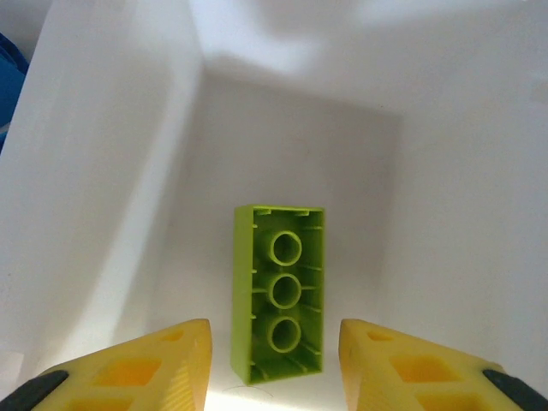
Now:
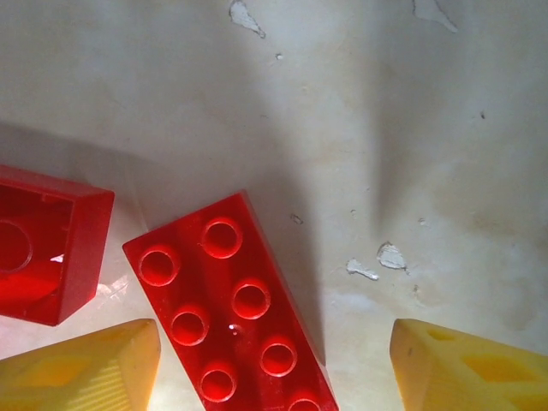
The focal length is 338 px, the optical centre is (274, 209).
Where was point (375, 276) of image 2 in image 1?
out of view
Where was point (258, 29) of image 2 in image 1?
out of view
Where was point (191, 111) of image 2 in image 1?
out of view
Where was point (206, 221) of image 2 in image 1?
moved
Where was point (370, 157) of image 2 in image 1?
out of view
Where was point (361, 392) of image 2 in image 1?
out of view
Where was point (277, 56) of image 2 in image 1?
out of view
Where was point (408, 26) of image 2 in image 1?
out of view
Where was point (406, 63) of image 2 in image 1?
out of view
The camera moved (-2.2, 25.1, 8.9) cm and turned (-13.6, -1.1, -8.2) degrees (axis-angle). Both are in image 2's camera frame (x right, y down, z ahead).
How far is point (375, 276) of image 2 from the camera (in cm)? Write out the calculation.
Same point in image 1: out of view, so can't triangulate
Depth by eye ≈ 10.3 cm
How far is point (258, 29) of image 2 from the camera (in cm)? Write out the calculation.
Same point in image 1: out of view, so can't triangulate
Depth by eye ≈ 9.3 cm
